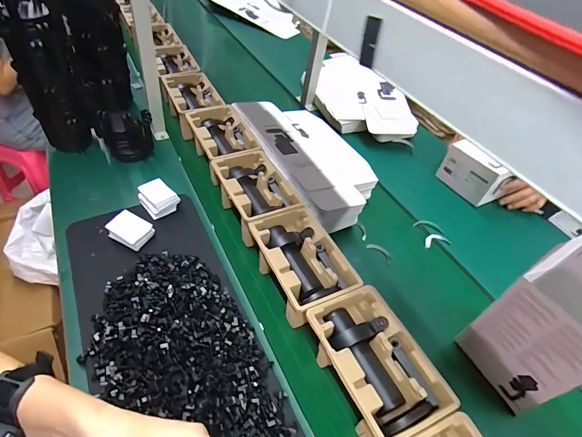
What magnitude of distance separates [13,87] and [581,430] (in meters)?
1.771

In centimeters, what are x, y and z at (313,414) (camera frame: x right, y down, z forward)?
(3.9, 35.1, 63.3)

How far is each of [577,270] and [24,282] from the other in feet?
4.456

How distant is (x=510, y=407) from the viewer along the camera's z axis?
672mm

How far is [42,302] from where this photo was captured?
1.014 metres

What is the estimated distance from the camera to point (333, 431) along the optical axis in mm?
610

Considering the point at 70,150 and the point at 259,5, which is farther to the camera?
the point at 259,5

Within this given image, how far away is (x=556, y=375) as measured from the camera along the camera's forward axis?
1.908 ft

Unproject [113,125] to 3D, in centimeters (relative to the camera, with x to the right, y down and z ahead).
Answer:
(-48.3, -25.3, 89.4)

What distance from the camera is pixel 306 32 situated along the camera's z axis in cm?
188.8

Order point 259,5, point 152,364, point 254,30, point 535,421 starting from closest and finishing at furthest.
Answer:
1. point 152,364
2. point 535,421
3. point 259,5
4. point 254,30

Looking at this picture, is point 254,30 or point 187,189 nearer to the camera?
point 187,189

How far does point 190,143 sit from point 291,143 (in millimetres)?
356

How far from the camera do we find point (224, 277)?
741 millimetres

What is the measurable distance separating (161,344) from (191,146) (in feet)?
2.261

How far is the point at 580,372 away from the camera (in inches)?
21.74

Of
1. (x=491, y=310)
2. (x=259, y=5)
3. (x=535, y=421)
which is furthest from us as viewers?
(x=259, y=5)

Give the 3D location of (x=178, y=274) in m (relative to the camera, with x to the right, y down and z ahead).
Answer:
(-0.231, 0.114, 0.685)

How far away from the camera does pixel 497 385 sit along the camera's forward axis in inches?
26.71

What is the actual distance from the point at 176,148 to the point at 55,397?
35.45 inches

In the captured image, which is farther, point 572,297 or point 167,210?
point 167,210

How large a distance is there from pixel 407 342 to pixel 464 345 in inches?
6.76

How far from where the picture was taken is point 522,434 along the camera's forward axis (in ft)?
2.463
